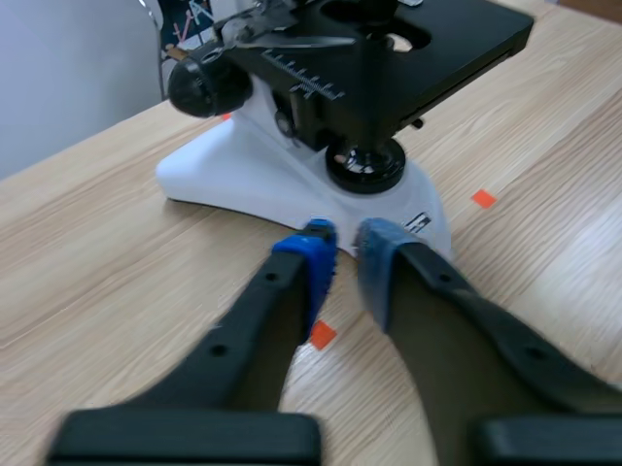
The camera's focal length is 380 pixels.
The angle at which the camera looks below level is 53°.
